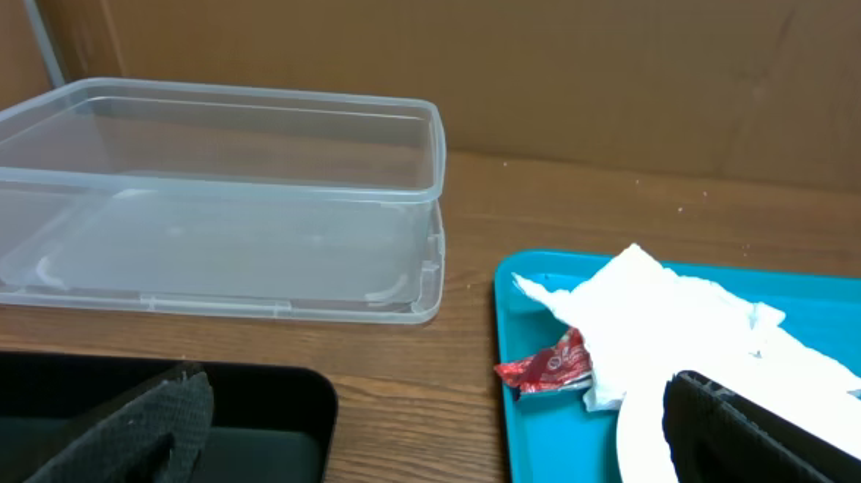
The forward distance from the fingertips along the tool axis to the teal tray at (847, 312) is 0.246 metres.
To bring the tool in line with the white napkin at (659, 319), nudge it right.
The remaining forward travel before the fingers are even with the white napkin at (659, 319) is 0.199 metres.
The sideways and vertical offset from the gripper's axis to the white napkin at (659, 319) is 0.153 metres right and 0.137 metres down.
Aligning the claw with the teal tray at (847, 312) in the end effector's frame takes 0.335 metres right and 0.167 metres down.
